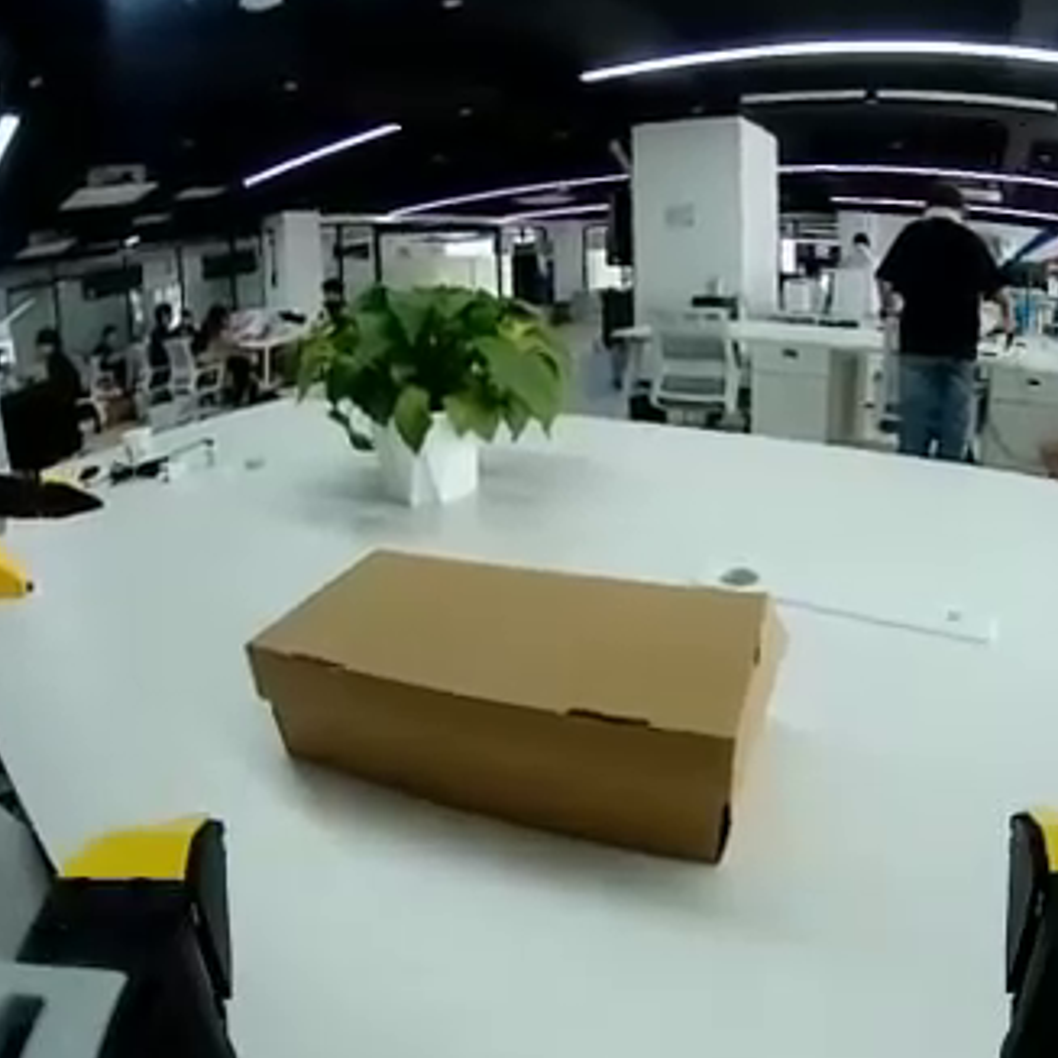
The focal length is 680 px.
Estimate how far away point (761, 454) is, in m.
1.104
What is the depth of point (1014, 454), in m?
2.639
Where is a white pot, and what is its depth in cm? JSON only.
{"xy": [425, 477], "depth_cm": 88.0}
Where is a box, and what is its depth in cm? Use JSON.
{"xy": [567, 703], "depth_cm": 32.3}
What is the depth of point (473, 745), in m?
0.345
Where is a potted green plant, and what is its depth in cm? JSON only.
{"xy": [425, 370], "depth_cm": 79.7}
